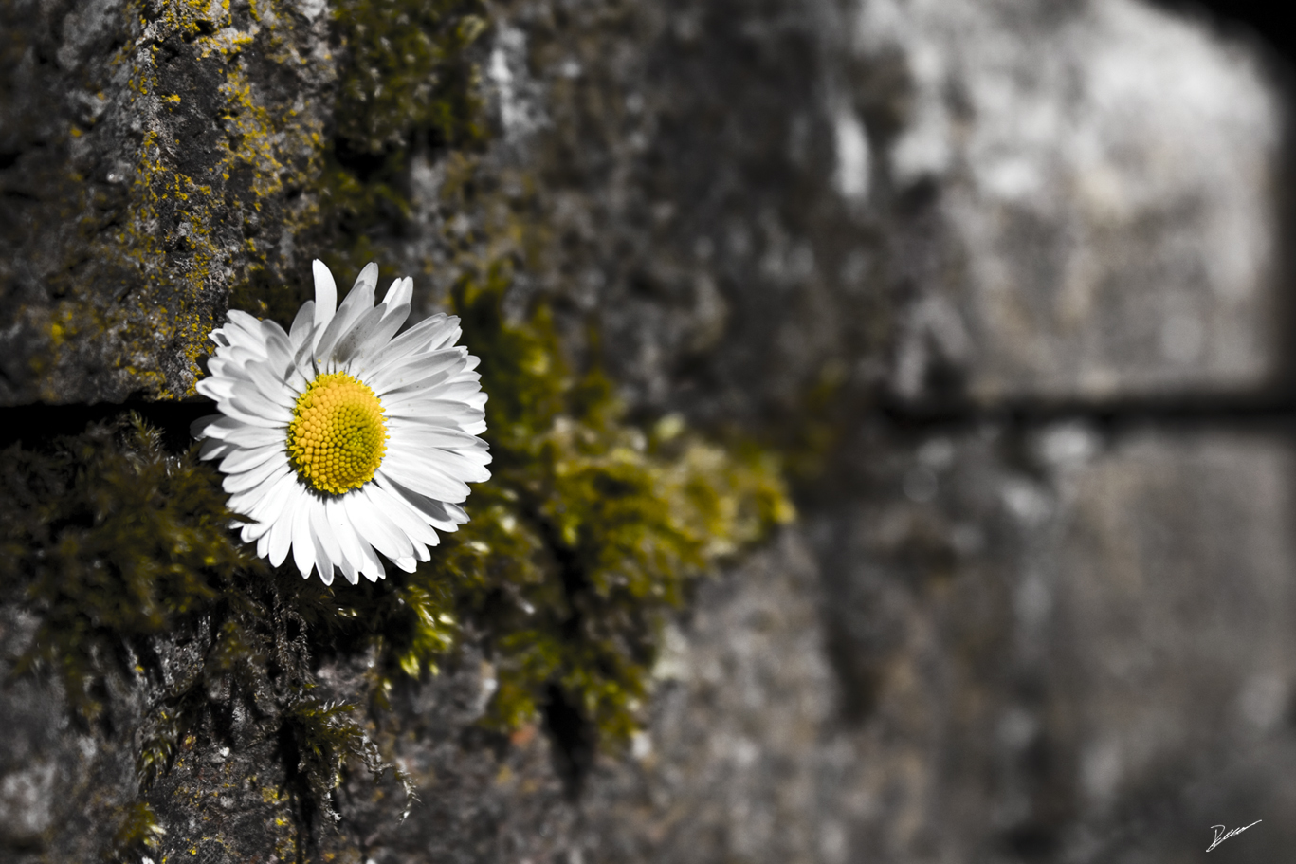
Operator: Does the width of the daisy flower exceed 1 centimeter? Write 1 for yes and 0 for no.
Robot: 1
